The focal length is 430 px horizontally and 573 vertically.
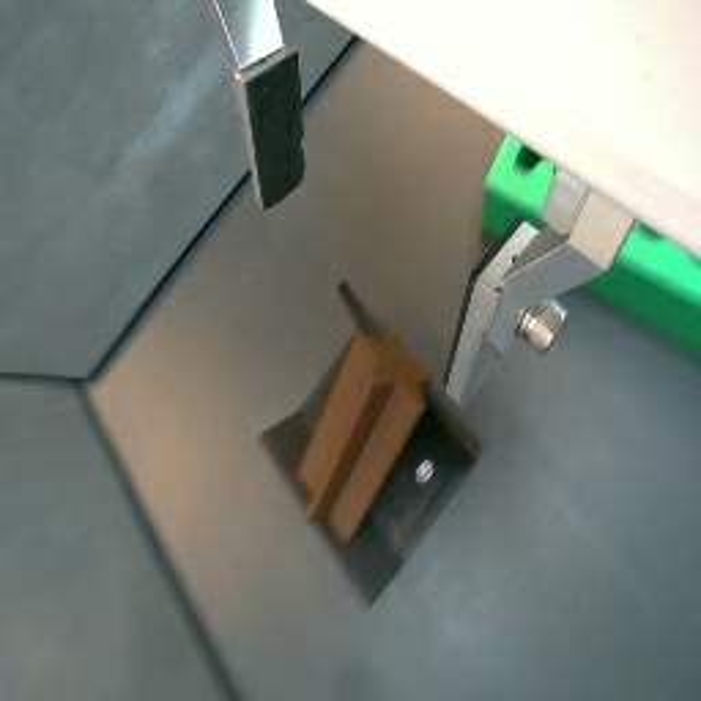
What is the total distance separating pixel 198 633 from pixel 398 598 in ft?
0.529

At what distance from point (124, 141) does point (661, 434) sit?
45.8 cm

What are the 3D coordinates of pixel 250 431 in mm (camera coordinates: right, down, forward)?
(-78, 51, 362)

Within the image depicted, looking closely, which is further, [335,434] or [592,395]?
[592,395]

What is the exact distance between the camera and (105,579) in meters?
0.328

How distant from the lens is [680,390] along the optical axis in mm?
292

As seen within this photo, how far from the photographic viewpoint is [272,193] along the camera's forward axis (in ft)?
0.513

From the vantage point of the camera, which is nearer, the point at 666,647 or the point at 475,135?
the point at 666,647

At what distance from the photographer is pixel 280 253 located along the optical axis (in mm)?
391

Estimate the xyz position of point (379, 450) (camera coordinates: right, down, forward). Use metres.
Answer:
(0.022, 0.046, 0.260)

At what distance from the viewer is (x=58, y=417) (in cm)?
38.5

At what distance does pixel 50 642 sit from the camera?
0.296 meters

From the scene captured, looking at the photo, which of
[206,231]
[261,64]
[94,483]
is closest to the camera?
[261,64]

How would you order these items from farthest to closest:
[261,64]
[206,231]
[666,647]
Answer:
[206,231]
[666,647]
[261,64]

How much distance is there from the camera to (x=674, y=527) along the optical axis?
0.908 feet

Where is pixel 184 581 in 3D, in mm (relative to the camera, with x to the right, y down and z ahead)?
(-130, 143, 349)

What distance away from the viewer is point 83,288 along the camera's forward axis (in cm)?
39.0

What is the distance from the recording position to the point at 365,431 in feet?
0.844

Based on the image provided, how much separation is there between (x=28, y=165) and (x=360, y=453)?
337 millimetres

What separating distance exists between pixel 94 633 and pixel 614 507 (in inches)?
14.66

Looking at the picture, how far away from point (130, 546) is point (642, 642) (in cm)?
37.2

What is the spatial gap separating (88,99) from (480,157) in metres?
0.337

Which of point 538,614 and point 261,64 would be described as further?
point 538,614
